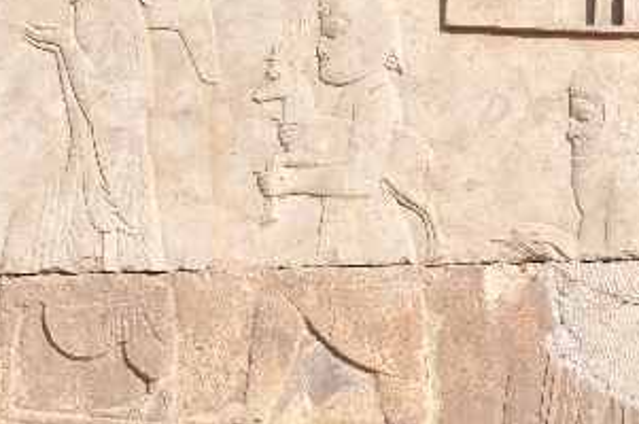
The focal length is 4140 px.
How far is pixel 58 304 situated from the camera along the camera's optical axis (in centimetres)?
1292

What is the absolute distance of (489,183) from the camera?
517 inches

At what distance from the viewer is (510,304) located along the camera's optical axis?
13.0 m

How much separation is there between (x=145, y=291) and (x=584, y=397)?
141 cm

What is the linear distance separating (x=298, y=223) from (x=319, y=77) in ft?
1.62

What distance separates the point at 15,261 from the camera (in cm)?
1297

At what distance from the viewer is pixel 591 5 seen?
1329cm

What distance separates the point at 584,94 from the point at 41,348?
1907 millimetres

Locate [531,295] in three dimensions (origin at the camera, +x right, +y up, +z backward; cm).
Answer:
(67, -26, -1301)

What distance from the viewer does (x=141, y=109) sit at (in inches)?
516

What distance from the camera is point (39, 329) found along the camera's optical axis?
12904mm

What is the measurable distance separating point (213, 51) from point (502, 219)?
1063 millimetres

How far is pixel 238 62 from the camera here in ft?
43.2

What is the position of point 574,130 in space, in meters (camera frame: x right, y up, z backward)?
(0.81, 0.26, -13.16)

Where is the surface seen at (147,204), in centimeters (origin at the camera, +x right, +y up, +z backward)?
(-54, 2, -1304)

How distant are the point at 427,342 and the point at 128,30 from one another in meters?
1.38

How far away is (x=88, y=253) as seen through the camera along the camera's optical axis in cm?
1299

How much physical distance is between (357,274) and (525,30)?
966 mm
